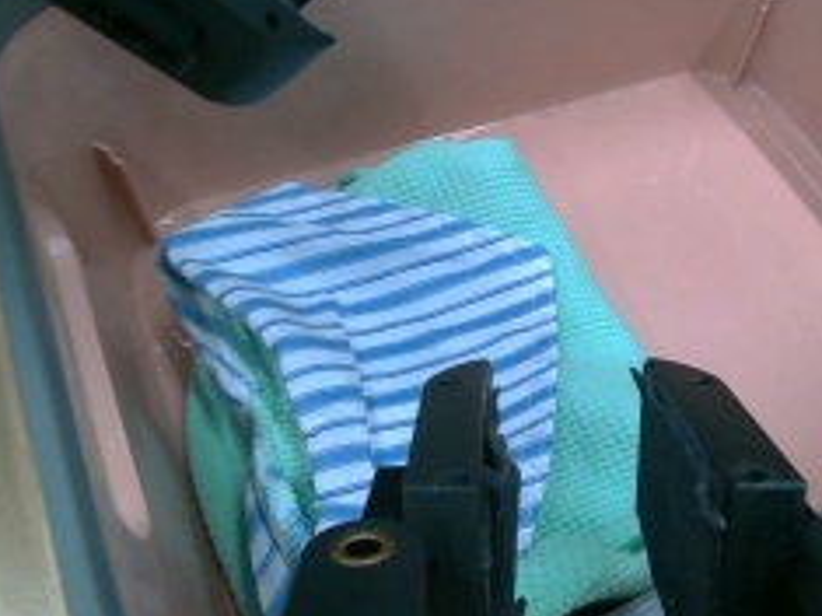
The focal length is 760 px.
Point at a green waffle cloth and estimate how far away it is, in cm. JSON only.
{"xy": [456, 176], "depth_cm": 23.5}
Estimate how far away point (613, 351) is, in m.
0.217
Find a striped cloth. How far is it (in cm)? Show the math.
Location: (341, 292)
Edges: (240, 412), (554, 324)
Size in the image = sqrt((554 - 240)**2 + (412 - 324)**2) = 326 px
Physical size ~ 8.6 cm
Distance = focal length * physical size / size in the image = 760 * 8.6 / 326 = 20.0 cm
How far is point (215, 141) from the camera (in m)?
0.237
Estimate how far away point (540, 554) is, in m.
0.157
